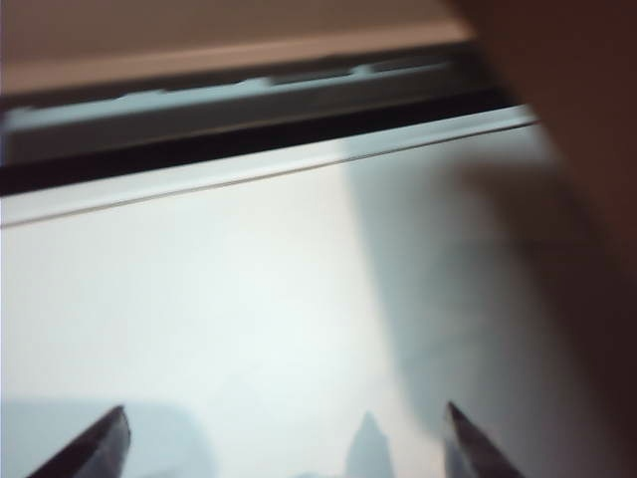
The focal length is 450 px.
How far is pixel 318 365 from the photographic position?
14.4 cm

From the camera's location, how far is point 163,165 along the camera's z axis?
0.19 metres

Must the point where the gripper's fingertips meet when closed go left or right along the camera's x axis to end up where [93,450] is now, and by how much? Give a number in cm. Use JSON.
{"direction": "left", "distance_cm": 3.2}

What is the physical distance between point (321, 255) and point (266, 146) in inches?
2.46

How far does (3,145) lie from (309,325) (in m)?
0.14

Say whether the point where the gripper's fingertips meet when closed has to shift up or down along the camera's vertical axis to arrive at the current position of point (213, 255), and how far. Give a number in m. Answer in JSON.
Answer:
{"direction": "up", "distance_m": 0.032}

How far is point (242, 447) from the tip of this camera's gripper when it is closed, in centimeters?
4.1

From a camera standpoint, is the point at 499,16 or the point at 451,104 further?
the point at 451,104

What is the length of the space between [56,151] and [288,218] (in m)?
0.10

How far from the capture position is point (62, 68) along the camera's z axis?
0.21 meters

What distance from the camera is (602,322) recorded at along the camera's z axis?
168 millimetres

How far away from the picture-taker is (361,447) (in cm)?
13.1

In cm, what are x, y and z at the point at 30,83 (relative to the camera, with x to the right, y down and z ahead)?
(-13.5, -7.2, 20.7)

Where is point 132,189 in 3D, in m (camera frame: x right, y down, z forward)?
(-0.076, -0.020, 0.178)

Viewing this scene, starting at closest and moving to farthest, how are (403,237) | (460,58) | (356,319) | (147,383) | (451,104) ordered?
1. (147,383)
2. (356,319)
3. (403,237)
4. (451,104)
5. (460,58)

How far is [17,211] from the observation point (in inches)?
6.52

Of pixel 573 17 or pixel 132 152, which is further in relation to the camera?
pixel 132 152

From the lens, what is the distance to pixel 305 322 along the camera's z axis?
153mm

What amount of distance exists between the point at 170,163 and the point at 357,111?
0.09 m

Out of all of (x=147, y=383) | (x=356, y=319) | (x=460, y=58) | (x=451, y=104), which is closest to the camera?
(x=147, y=383)

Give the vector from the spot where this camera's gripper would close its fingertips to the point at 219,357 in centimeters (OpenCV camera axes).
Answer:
(-2.5, -0.1, 4.7)

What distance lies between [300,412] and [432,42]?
0.23 m

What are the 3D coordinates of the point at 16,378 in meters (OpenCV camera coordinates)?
(-0.090, 0.040, 0.131)

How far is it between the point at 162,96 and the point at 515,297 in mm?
178

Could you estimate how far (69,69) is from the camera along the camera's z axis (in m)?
0.21

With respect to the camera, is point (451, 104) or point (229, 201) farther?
point (451, 104)

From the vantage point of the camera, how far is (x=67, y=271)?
154mm
